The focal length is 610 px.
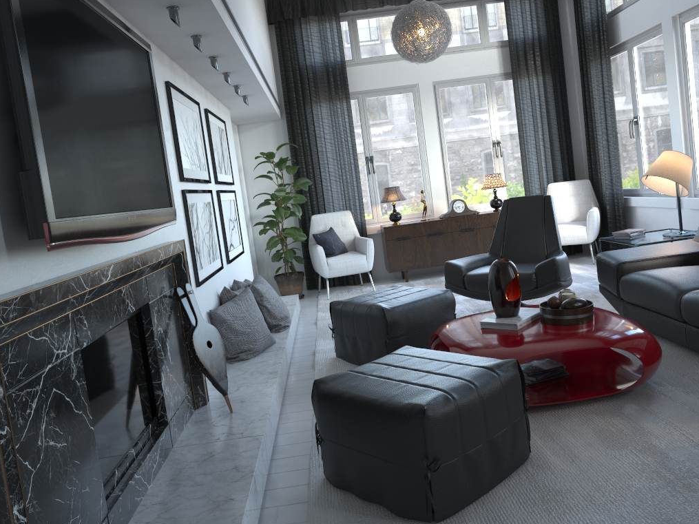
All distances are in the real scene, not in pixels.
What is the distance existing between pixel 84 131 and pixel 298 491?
4.65 feet

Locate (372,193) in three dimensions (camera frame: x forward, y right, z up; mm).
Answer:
(6722, 259, 762)

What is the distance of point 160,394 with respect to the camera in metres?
2.34

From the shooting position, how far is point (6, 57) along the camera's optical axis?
1.33 m

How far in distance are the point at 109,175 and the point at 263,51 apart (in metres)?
3.71

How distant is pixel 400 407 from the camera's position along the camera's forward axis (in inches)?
75.4

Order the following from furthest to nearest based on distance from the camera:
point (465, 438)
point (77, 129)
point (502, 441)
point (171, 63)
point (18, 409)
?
1. point (171, 63)
2. point (502, 441)
3. point (465, 438)
4. point (77, 129)
5. point (18, 409)

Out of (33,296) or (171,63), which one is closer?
(33,296)

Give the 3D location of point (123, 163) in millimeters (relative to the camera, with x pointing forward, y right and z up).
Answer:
(1936, -721, 315)

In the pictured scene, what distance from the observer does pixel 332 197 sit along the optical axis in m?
6.59

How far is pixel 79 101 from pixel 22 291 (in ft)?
1.87

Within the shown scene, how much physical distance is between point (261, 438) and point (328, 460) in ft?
1.00

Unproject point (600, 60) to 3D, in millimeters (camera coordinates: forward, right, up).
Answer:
(5941, 2469, 1988)

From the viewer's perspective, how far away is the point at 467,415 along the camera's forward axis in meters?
1.96

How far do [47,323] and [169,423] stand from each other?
1018mm

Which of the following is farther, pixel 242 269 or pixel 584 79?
pixel 584 79

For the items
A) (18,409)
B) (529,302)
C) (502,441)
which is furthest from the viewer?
(529,302)

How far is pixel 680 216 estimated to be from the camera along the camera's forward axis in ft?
14.2

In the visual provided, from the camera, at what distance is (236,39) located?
10.5 feet

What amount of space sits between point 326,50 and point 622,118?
3.09 m

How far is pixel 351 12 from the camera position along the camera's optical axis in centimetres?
649

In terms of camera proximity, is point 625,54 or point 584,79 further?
point 584,79

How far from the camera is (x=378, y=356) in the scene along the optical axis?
11.4 ft
